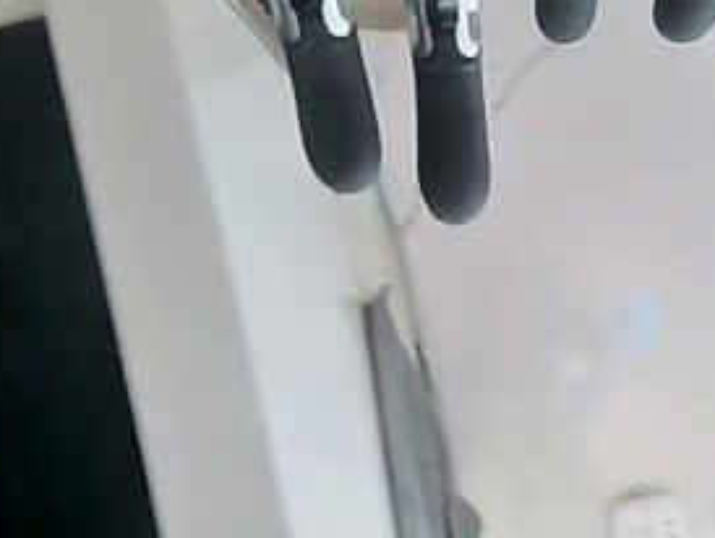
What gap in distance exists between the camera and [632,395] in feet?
2.54

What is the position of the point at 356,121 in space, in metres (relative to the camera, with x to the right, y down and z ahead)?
(0.000, -0.025, 0.137)

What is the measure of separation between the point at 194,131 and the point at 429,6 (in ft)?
0.53

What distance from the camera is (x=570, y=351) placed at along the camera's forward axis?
788 millimetres

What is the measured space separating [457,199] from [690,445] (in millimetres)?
708

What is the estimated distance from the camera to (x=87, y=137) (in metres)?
0.29

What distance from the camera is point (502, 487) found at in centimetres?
79.1

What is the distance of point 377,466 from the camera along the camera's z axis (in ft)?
1.49

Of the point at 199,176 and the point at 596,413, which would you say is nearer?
the point at 199,176

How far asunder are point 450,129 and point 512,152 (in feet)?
2.25

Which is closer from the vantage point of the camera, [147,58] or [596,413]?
[147,58]

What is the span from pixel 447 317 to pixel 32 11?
1.770ft

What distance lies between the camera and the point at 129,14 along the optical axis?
290 mm

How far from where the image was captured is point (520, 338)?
0.80 meters

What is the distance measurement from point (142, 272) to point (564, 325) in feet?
1.89

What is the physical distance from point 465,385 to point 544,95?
30.5 centimetres

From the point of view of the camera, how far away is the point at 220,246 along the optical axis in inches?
11.15

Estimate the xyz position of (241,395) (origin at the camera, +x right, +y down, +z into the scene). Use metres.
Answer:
(-0.035, 0.040, 0.279)

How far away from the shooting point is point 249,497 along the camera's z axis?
0.28m

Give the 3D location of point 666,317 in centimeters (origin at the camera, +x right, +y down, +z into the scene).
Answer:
(30.6, 5.1, 77.4)
